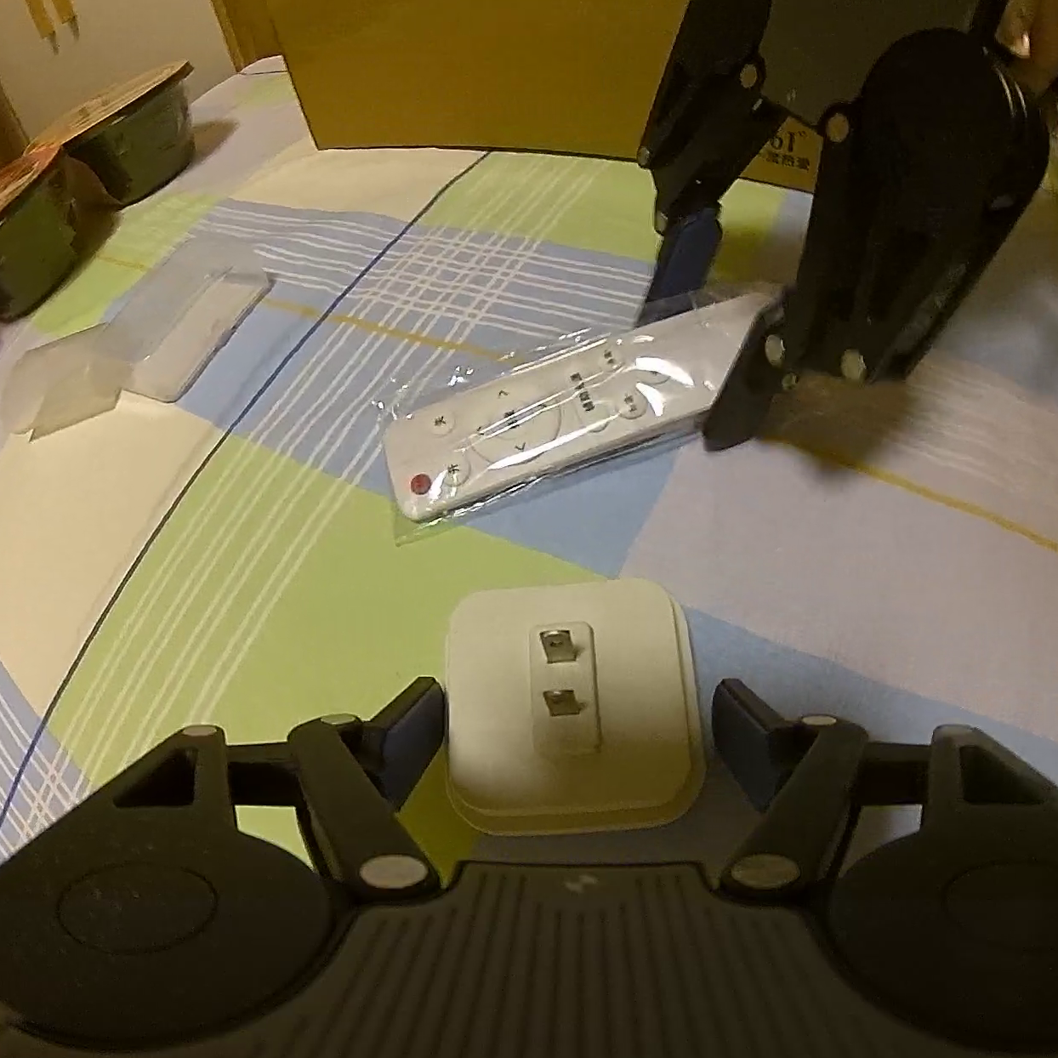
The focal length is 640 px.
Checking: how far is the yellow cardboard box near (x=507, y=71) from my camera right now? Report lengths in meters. 0.265
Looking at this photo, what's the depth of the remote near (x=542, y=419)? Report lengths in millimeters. 205
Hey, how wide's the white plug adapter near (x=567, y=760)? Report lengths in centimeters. 5.5
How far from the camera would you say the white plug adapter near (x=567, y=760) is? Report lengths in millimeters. 128
